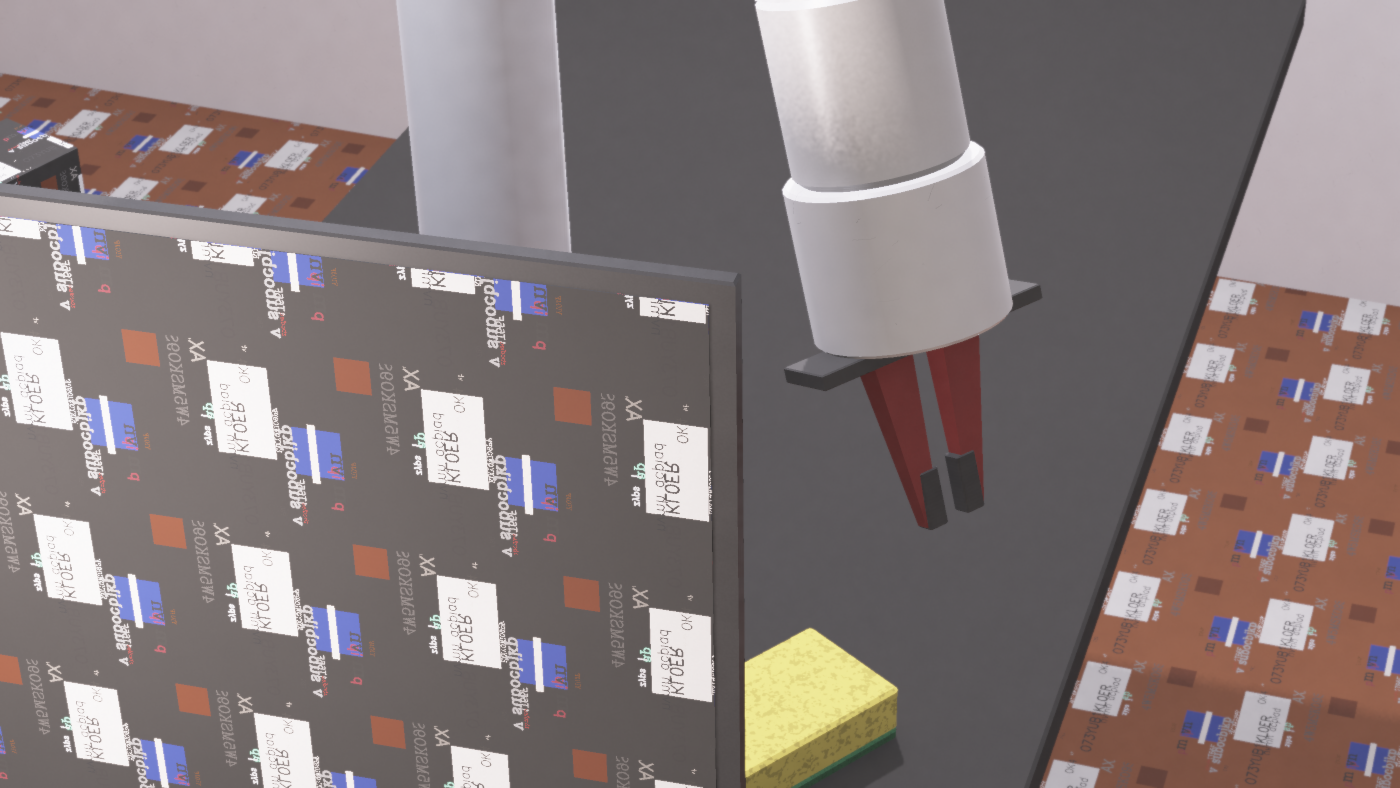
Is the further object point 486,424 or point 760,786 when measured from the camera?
point 760,786

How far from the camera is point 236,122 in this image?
4105 mm

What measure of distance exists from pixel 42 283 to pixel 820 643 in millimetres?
602

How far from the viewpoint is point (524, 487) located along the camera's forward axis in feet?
3.10

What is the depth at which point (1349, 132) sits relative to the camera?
3.50m

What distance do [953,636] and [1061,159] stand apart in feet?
1.86

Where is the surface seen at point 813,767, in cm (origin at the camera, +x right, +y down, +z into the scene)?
(5.8, 19.1, 139.9)

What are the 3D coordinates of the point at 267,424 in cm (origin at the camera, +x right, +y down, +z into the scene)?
(-15.2, 1.1, 96.1)

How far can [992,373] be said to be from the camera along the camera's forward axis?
1.73 metres

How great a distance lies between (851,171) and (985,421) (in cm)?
75.1

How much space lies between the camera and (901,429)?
99.9 cm

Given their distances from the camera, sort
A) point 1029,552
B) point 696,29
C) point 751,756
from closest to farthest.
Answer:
point 751,756 < point 1029,552 < point 696,29

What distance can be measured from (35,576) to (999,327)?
0.88 m

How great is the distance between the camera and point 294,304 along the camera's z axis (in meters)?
0.93

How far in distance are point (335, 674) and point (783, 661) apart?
459mm

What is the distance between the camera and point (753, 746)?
4.533 feet

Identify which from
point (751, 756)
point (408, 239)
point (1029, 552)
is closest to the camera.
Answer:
point (408, 239)

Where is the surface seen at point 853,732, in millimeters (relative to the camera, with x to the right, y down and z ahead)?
(79, 174, 1409)

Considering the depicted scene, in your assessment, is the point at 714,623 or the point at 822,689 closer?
the point at 714,623

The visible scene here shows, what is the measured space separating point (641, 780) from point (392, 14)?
304.3 cm

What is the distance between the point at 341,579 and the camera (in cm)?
99.1

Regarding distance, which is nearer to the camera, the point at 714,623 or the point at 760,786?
the point at 714,623

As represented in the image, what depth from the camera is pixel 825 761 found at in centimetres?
140.3
